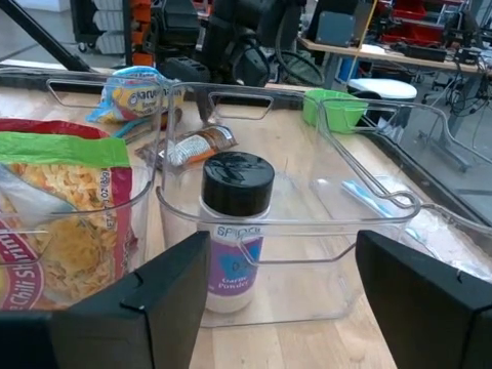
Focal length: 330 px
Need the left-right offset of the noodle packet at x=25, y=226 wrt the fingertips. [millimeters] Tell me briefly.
For the noodle packet at x=25, y=226: 120 millimetres left.

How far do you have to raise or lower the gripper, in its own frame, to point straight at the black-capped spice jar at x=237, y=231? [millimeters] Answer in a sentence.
Move the gripper 39 millimetres down.

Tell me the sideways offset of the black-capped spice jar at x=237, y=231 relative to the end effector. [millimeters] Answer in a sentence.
I'd say 19 millimetres left.

